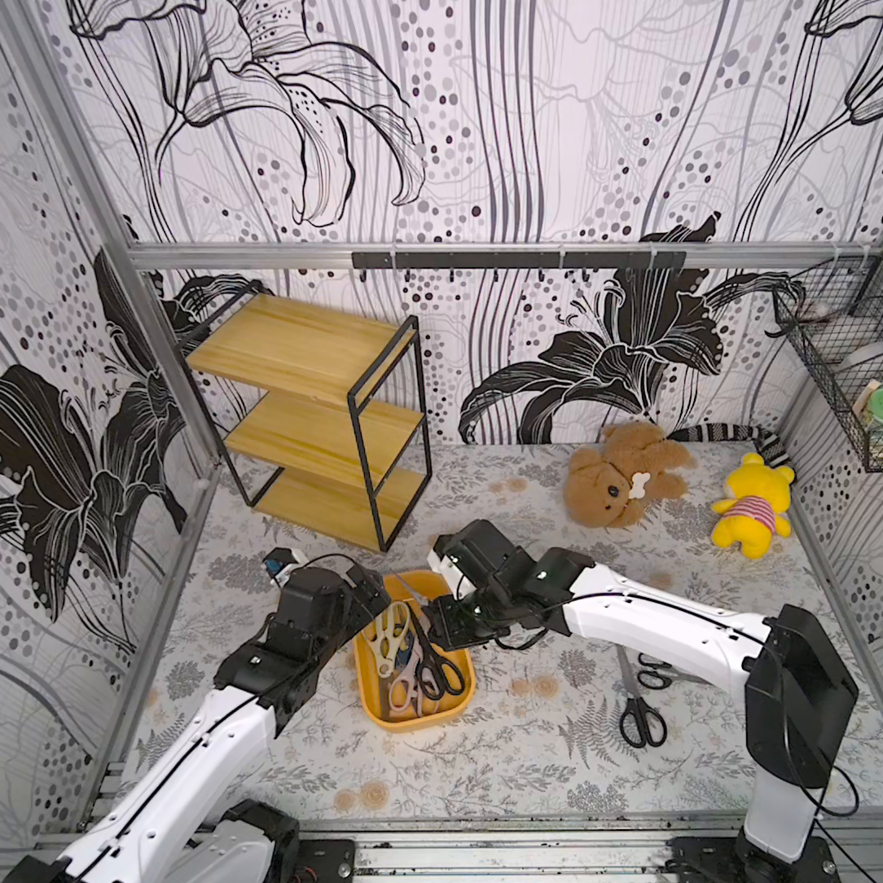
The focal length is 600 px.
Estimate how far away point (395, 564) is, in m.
1.057
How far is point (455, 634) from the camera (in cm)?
72.7
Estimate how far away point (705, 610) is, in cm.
52.2
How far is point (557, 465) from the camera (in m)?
1.211
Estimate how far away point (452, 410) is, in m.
1.211
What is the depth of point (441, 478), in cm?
118.6
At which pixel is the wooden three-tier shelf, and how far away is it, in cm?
(309, 402), 81.3 cm
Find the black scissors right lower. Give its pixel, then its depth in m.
(640, 723), 0.873 m
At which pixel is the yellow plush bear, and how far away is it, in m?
(760, 494), 1.051 m
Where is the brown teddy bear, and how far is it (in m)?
(609, 486), 1.033 m
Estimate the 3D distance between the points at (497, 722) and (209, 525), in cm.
64.5
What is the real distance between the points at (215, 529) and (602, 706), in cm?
75.2
